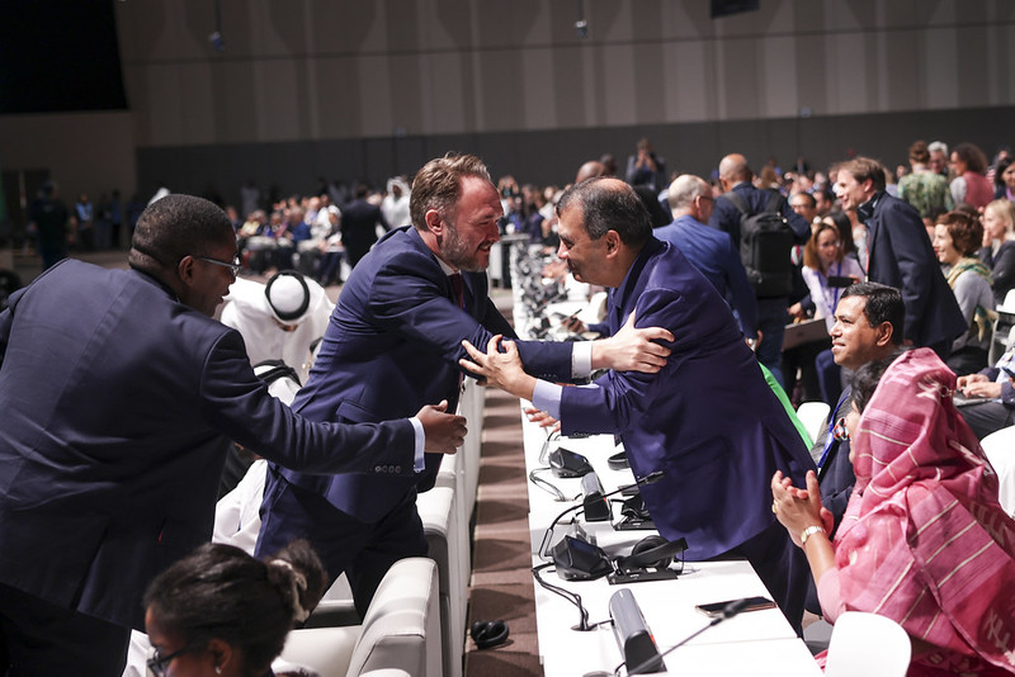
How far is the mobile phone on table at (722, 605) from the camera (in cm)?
215.2
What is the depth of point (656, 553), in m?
2.40
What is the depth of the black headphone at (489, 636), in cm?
377.0
